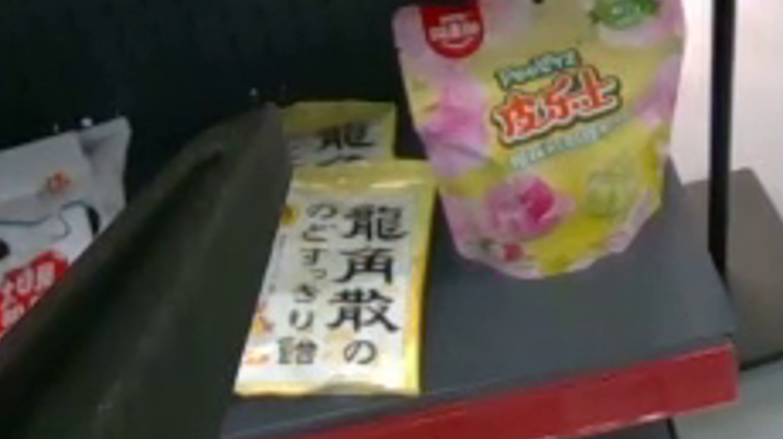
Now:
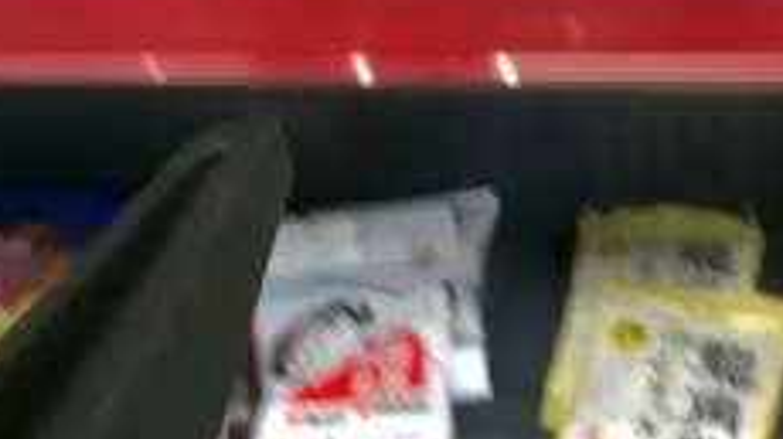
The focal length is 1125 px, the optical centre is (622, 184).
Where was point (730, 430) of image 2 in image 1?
[385, 277]
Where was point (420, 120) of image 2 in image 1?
[33, 65]
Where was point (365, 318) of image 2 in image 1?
[2, 253]
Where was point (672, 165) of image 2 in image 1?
[296, 58]
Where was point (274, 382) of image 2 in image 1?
out of view
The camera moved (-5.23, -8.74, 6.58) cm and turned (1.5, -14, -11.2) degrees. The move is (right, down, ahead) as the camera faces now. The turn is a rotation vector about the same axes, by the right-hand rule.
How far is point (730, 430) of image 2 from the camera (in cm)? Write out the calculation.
Same point in image 1: (385, 277)
Lens distortion: small
Without the rotation = (385, 277) rotated by (-1.5, 14, 11.2) degrees = (645, 284)
Disparity in y = 284 - 430 = -146 px
Pixels from centre = 284 - 184 = 100 px
Depth = (focal length * move down - pixels from centre * move ahead) / disparity = (1125 * (-8.74) - 100 * 6.58) / (-146) = (-9832.5 - 658) / (-146) = -10490.5 / (-146) = 71.9 cm
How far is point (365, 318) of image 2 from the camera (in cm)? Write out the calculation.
Same point in image 1: (2, 253)
Lens distortion: small
Without the rotation = (2, 253) rotated by (-1.5, 14, 11.2) degrees = (318, 189)
Disparity in y = 189 - 318 = -129 px
Pixels from centre = 189 - 184 = 5 px
Depth = (focal length * move down - pixels from centre * move ahead) / disparity = (1125 * (-8.74) - 5 * 6.58) / (-129) = (-9832.5 - 32.9) / (-129) = -9865.4 / (-129) = 76.5 cm
